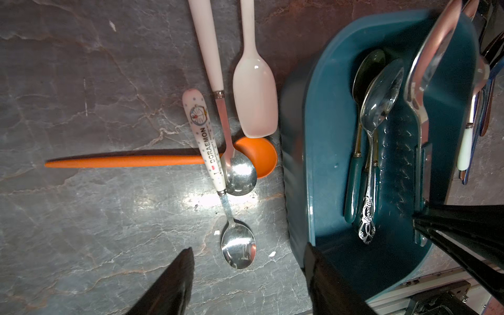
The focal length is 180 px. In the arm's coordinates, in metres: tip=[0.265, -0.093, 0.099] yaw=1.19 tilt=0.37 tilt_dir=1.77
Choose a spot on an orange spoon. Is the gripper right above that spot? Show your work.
Orange spoon: pixel (258, 148)
Going straight down, the gripper lands at: (225, 194)
Offset right in the picture ≈ 0.030 m
Offset up in the picture ≈ 0.037 m
Picture right, in the arm's axes = (cos(yaw), sin(yaw)) = (cos(1.19), sin(1.19)) = (0.372, 0.928)
Picture up, in the arm's axes = (-sin(yaw), cos(yaw)) = (-0.928, 0.372)
Move = offset right × picture right + offset up × picture up = 0.030 × (0.372, 0.928) + 0.037 × (-0.928, 0.372) = (-0.023, 0.042) m
New position = tip + move = (0.265, -0.093) + (-0.023, 0.042) = (0.242, -0.051) m
Length of the move = √((-0.023)² + 0.042²) = 0.048 m
Lined up (within 0.02 m)? 0.048 ≥ 0.02, so no
